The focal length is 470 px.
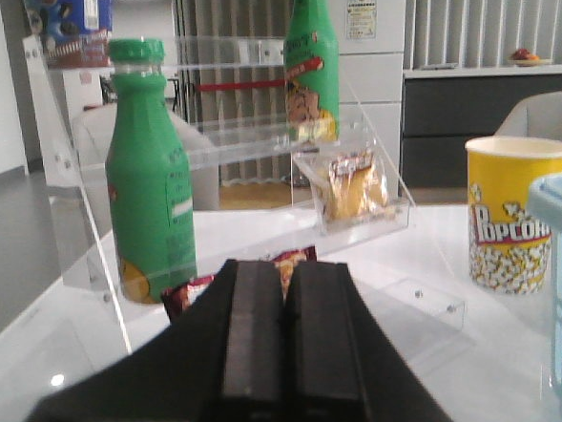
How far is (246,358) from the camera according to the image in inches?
3.15

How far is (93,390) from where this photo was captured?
6.7cm

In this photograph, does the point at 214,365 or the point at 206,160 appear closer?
the point at 214,365

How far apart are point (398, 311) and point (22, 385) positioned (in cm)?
40.4

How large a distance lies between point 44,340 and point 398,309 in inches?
15.95

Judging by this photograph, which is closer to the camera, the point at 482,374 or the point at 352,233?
the point at 482,374

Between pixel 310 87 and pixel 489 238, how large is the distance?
0.946 feet

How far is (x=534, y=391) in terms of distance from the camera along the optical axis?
16.75 inches

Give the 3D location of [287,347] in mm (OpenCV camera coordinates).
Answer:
(1, 26, 92)

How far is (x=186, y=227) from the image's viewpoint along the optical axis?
1.299 ft

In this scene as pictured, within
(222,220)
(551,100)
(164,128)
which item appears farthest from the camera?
(551,100)

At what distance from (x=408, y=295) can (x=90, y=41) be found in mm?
465

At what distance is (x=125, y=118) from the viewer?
363mm

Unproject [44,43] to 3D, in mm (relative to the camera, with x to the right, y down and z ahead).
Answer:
(-225, -159, 444)

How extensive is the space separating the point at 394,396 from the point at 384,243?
71.1 centimetres

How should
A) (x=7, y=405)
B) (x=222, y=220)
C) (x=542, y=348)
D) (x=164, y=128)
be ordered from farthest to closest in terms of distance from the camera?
(x=222, y=220), (x=542, y=348), (x=7, y=405), (x=164, y=128)

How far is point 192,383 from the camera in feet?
0.229

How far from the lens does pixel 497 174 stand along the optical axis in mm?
547

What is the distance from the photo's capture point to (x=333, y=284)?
0.104 m

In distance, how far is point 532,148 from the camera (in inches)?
23.31

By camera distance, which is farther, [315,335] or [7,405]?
[7,405]

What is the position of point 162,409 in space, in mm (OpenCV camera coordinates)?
(-16, 26, 64)

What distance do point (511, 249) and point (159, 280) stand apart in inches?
16.50
